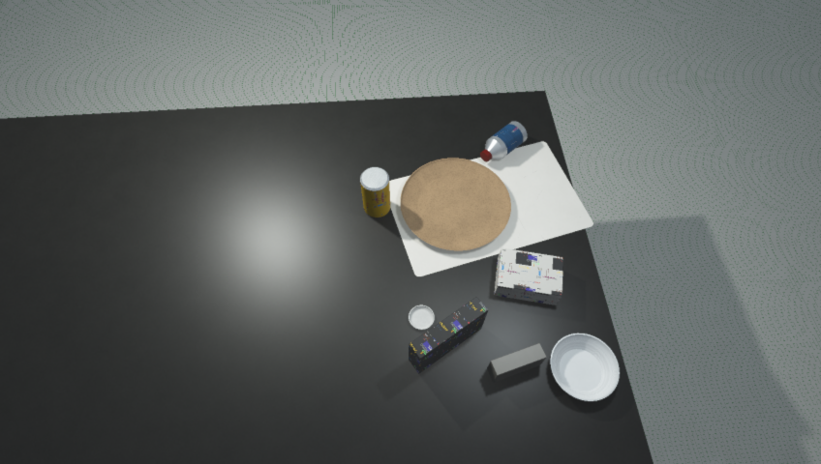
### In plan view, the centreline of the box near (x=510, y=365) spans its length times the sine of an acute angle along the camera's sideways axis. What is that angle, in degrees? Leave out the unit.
70

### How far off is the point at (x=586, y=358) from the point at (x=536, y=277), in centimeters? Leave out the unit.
19.4

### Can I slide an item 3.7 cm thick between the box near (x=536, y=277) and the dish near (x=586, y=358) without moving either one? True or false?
True

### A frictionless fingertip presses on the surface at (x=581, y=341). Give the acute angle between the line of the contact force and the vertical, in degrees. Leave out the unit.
50

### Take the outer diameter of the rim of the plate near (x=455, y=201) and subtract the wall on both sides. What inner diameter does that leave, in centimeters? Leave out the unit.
26.7

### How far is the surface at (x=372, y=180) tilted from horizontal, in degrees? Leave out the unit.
0

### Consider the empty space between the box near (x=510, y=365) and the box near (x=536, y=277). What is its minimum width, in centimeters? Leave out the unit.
11.3

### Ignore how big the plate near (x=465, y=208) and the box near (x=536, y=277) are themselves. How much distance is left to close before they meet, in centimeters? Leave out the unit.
3.7

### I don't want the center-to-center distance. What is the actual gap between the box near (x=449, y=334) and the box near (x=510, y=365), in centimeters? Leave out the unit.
7.3

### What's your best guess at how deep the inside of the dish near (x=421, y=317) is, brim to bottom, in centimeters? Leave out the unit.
0.6

